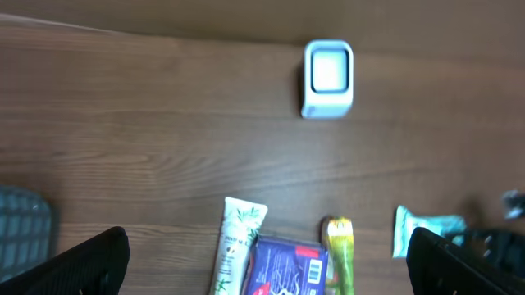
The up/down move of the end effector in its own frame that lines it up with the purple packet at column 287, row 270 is 27.6cm down.
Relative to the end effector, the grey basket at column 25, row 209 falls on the left.
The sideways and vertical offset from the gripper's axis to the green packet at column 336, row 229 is 11.9cm right and 23.8cm down.
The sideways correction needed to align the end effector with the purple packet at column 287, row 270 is 3.7cm right.
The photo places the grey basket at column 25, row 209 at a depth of 36.2cm.
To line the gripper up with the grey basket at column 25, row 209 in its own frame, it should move 32.8cm left and 16.4cm down.
